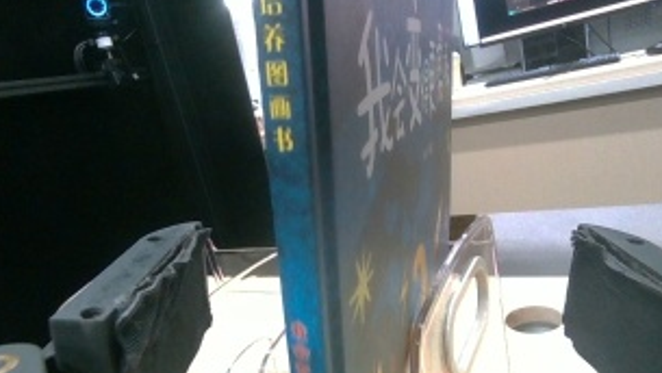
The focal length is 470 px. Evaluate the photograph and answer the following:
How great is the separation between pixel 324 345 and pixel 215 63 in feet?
5.316

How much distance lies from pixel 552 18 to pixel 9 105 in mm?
1768

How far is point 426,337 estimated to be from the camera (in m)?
0.181

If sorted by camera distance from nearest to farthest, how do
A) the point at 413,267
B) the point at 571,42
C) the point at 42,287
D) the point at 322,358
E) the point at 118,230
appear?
the point at 322,358 → the point at 413,267 → the point at 42,287 → the point at 118,230 → the point at 571,42

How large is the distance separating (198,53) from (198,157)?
1.116 feet

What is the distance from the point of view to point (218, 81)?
160.7 cm

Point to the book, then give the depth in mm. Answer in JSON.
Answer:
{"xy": [361, 204], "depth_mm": 96}

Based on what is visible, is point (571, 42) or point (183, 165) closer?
point (183, 165)

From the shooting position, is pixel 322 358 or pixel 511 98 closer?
pixel 322 358

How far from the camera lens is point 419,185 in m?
0.170

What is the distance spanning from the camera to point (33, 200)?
1325mm

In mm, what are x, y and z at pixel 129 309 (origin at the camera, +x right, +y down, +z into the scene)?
(-30, 18, 69)

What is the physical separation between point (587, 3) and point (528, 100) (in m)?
0.544

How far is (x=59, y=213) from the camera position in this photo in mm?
1379

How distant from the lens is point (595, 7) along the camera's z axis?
1658 millimetres

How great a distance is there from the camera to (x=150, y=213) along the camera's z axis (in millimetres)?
1615

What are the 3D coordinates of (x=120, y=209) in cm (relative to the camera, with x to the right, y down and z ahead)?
(-67.6, 7.5, 152.8)

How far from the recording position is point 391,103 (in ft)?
0.396
